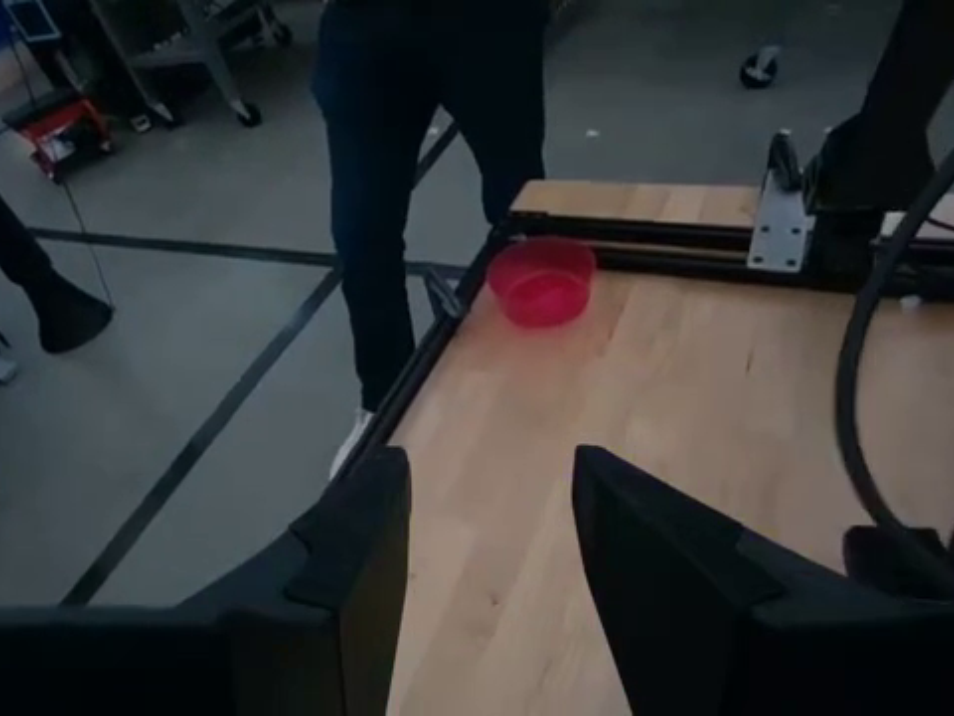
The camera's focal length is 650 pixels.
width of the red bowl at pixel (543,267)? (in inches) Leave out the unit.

4.5

